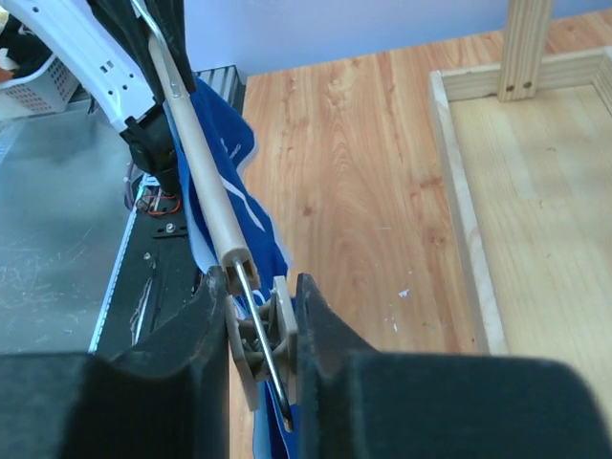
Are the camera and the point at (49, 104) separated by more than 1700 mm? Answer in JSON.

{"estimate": false}

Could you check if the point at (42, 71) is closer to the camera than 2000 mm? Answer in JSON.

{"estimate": true}

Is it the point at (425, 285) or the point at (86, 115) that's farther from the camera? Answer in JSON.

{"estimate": "point at (86, 115)"}

